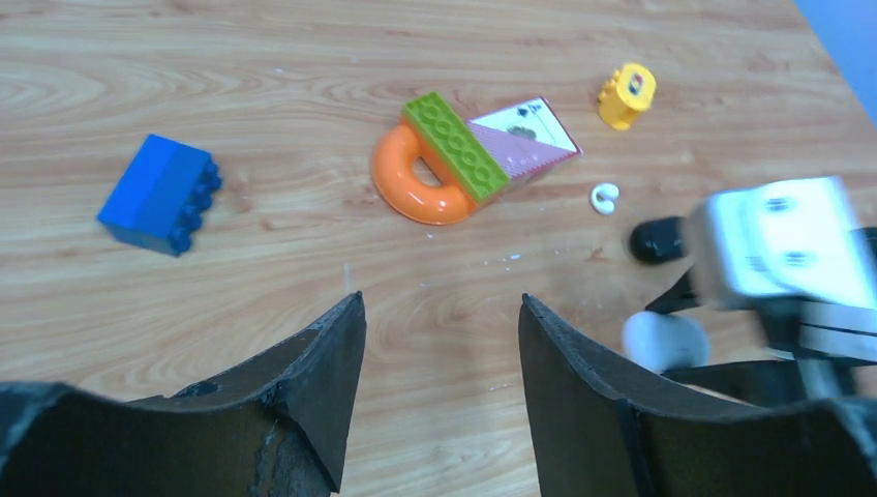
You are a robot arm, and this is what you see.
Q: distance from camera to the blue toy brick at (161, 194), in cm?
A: 27 centimeters
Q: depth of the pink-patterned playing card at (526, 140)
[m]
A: 0.38 meters
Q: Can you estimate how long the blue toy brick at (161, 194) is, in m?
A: 0.07 meters
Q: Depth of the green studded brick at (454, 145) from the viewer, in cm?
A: 35 centimeters
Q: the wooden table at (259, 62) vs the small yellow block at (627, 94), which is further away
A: the small yellow block
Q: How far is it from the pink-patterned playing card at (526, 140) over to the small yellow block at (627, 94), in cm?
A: 12 centimeters
